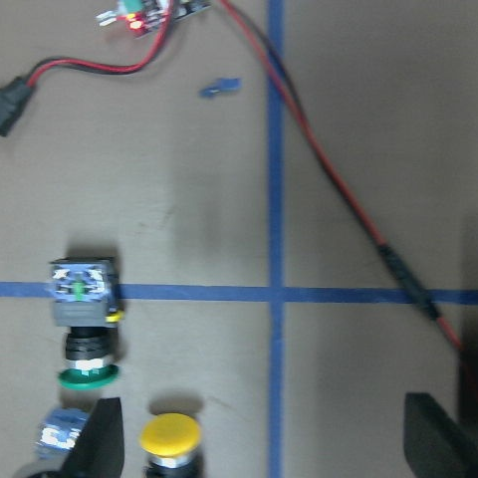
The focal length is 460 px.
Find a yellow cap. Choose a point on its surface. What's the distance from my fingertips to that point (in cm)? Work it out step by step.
Where the fingertips would meet: at (259, 406), depth ≈ 16.0 cm
Yellow cap: at (173, 433), depth ≈ 29.4 cm
Ahead = object depth - fingertip depth = 29.4 - 16.0 = 13.4 cm
Right of the fingertips ≈ -4.4 cm
Down from the fingertips ≈ 6.5 cm
Straight-line distance = √(ahead² + right² + down²) = √(13.4² + (-4.4)² + 6.5²) = 15.5 cm
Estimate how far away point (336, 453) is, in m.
0.318
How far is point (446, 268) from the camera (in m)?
0.302
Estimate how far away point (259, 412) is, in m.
0.315
